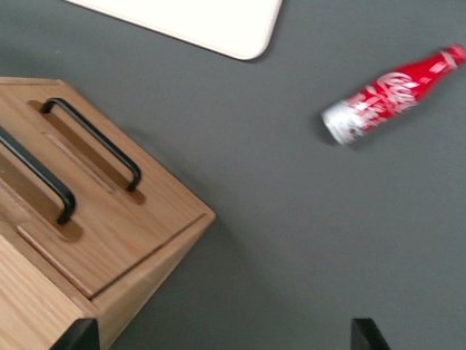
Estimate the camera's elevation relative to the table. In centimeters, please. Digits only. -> 61.3
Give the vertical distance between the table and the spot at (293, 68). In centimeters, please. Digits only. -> 0.0
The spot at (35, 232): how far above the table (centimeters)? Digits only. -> 30.7
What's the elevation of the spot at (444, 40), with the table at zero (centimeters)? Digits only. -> 0.0
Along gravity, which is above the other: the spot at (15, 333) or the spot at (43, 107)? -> spot at (15, 333)
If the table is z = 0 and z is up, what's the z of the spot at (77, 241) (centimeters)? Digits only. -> 27.4
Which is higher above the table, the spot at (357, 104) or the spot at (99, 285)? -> spot at (99, 285)
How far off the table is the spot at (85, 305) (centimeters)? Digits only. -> 33.1
